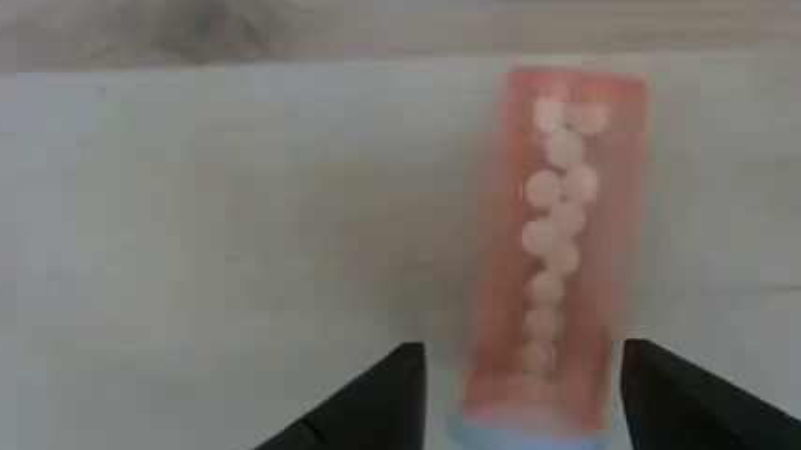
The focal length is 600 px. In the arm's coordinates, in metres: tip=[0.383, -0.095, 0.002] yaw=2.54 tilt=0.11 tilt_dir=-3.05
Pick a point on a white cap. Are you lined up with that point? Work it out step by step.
White cap: at (523, 445)
Spot straight below the gripper: (520, 360)
Gap right in the image: about 0.002 m
Gap up in the image: about -0.018 m
Image right, in the arm's axes = (cos(yaw), sin(yaw)) = (cos(2.54), sin(2.54)) = (-0.824, 0.566)
Image up, in the arm's axes = (-sin(yaw), cos(yaw)) = (-0.566, -0.824)
Move = gap right * image right + gap up * image up = 0.002 * (-0.824, 0.566) + (-0.018) * (-0.566, -0.824) = (0.009, 0.016) m
New position = tip + move = (0.383, -0.095) + (0.009, 0.016) = (0.392, -0.079) m
Distance to move = sqrt(0.009^2 + 0.016^2) = 0.018 m
Lined up (within 0.02 m)? 0.018 < 0.02, so yes
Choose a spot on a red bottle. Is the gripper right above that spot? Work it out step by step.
Red bottle: at (545, 259)
Spot straight below the gripper: (520, 360)
Gap right in the image: about 0.004 m
Gap up in the image: about 0.020 m
Image right, in the arm's axes = (cos(yaw), sin(yaw)) = (cos(2.54), sin(2.54)) = (-0.824, 0.566)
Image up, in the arm's axes = (-sin(yaw), cos(yaw)) = (-0.566, -0.824)
Move = gap right * image right + gap up * image up = 0.004 * (-0.824, 0.566) + 0.020 * (-0.566, -0.824) = (-0.015, -0.014) m
New position = tip + move = (0.383, -0.095) + (-0.015, -0.014) = (0.368, -0.109) m
Distance to move = sqrt((-0.015)^2 + (-0.014)^2) = 0.021 m
Lined up (within 0.02 m)? 0.021 >= 0.02, so no
